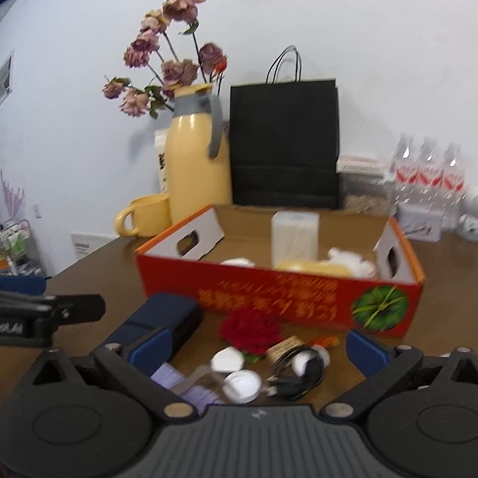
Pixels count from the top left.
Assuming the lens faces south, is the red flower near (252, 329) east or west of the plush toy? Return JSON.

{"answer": "east"}

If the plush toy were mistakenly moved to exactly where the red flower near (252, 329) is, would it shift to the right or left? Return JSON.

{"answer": "left"}

